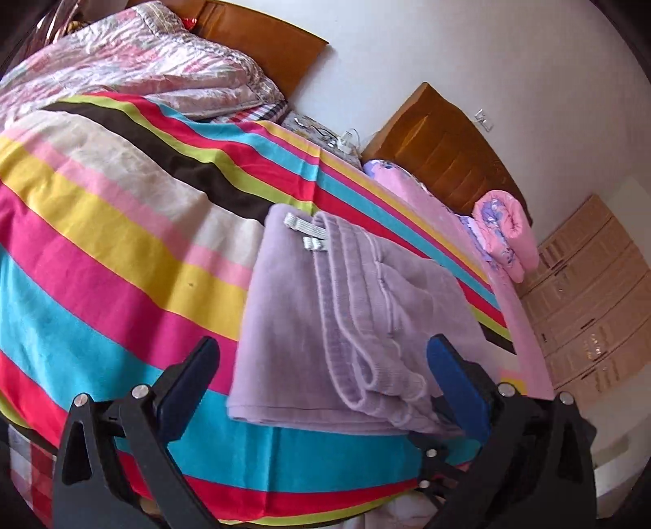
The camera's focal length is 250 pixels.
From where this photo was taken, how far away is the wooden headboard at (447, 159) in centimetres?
142.1 centimetres.
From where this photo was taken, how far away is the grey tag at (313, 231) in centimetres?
24.5 centimetres.
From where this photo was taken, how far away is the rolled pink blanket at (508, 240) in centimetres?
131.8 centimetres.
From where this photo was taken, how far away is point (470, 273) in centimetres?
64.7 centimetres.
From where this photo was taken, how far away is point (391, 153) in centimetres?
143.0 centimetres.
